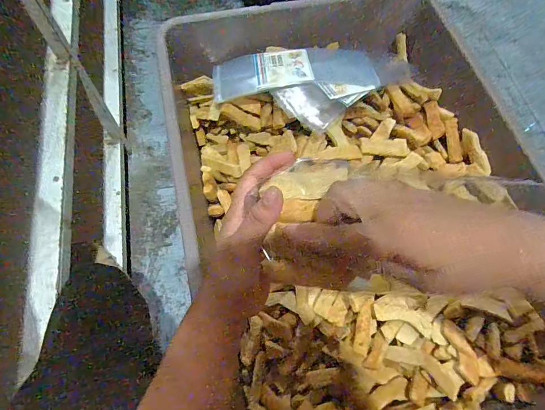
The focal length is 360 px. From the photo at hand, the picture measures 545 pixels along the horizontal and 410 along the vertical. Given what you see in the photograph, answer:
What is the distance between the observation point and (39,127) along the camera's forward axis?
584mm

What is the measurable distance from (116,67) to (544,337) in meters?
1.08

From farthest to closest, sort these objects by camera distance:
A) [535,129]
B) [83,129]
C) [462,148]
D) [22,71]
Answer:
[83,129] > [22,71] > [462,148] > [535,129]

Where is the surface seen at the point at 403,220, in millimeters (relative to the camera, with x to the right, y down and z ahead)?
(163, 19, 445)

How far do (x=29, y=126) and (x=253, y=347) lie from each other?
0.49 m

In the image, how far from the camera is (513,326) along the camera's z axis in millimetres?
361

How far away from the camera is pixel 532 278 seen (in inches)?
14.11

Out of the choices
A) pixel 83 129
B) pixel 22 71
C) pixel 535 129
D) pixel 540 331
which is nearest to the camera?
pixel 540 331

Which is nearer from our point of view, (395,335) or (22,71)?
(395,335)

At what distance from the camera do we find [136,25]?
1.07m

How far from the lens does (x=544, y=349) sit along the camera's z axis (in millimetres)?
338

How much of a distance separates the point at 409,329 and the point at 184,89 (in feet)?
1.36

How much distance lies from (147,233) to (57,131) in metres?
0.46

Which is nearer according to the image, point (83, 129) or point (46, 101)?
point (46, 101)

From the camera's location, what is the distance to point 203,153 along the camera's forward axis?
520mm

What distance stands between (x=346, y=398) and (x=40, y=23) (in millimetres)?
731

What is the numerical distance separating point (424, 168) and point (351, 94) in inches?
5.42

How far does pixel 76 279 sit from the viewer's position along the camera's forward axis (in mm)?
513

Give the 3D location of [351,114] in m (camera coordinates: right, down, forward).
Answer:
(0.111, -0.127, 0.501)

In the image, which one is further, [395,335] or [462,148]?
[462,148]

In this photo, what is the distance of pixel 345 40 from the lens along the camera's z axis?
54.8 cm

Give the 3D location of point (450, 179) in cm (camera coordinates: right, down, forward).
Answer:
(22.6, -3.2, 45.3)

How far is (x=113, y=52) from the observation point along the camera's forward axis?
3.337ft
